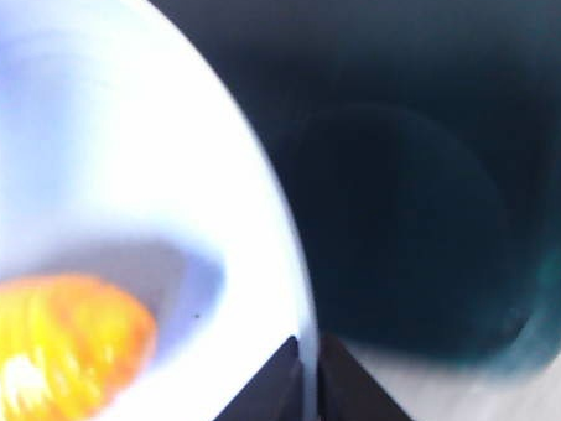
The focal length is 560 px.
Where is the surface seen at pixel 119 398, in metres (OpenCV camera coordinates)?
(-0.043, 0.050, 0.150)

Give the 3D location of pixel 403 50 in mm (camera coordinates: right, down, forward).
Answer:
(44, -57, 198)

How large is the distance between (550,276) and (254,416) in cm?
12.3

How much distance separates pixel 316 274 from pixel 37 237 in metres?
0.099

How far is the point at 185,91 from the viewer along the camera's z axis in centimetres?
13.3

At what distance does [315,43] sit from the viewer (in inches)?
8.58

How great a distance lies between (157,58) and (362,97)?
0.095m

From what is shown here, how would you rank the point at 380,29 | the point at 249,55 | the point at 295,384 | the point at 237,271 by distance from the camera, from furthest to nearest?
the point at 249,55 → the point at 380,29 → the point at 237,271 → the point at 295,384

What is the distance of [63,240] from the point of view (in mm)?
167

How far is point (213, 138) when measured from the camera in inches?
5.20

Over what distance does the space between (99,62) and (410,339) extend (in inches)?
5.27

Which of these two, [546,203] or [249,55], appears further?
[249,55]

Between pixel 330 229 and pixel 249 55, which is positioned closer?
pixel 330 229

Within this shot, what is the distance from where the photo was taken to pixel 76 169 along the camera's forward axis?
0.528ft

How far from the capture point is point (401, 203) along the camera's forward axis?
19.8 centimetres

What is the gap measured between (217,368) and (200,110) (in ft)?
0.206

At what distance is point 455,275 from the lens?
18.6cm

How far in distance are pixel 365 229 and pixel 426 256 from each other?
2.5 cm

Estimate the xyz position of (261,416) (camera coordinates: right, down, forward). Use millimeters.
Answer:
(-3, 31, 84)

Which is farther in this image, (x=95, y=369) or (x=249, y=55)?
(x=249, y=55)

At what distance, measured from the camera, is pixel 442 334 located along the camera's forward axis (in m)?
0.189

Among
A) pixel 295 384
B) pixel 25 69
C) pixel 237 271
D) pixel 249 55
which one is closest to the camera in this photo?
pixel 295 384

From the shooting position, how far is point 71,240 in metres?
0.166
